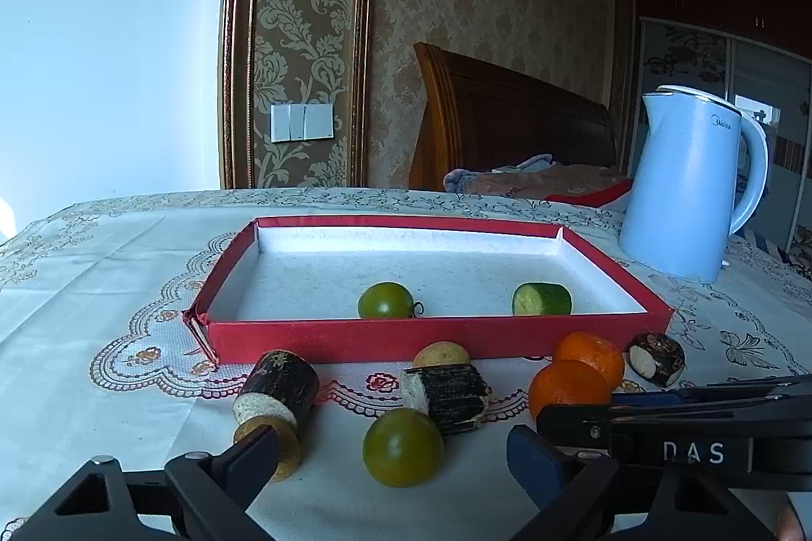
which of the green fruit seen at (403, 447) and the patterned white cloth seen at (67, 353) does the camera see from farther away patterned white cloth
How far should the jaws open to grab the green fruit seen at (403, 447) in inches? Digits only. 1.3
please estimate depth for the pale blue kettle seen at (681, 218)
Measure in inches. Digits only. 16.4
